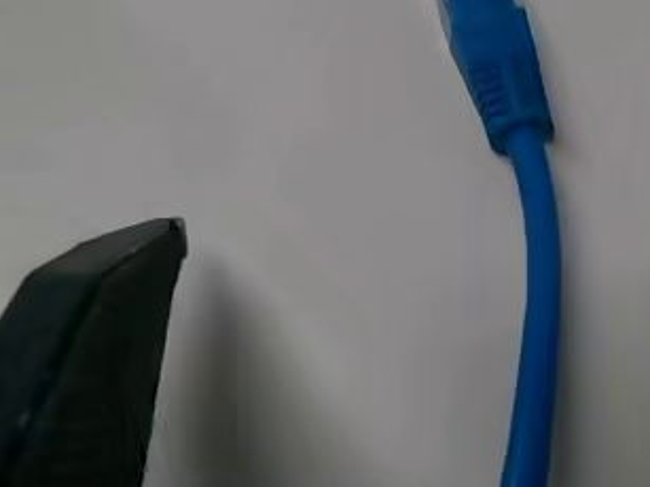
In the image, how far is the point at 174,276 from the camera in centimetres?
10.0

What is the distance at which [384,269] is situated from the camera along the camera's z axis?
0.115m

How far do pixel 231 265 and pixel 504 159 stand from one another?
4.2cm

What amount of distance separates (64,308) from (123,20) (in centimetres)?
8.5

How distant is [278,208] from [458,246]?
2.6cm

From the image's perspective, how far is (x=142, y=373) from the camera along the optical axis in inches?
3.35

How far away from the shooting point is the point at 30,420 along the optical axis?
6.3cm

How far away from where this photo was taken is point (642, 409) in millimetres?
101

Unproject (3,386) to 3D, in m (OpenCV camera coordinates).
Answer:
(-0.024, 0.011, 0.065)

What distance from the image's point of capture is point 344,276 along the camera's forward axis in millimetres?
115

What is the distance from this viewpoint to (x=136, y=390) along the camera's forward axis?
83 millimetres

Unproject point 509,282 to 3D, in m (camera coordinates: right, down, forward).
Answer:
(0.025, 0.005, 0.112)

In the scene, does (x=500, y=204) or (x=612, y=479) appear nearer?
(x=612, y=479)

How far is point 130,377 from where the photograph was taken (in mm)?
81

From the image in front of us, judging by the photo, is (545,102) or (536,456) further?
(545,102)

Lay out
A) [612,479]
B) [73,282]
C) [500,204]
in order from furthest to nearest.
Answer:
[500,204] → [612,479] → [73,282]

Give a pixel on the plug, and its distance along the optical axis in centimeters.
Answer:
(485, 39), 12.3 centimeters
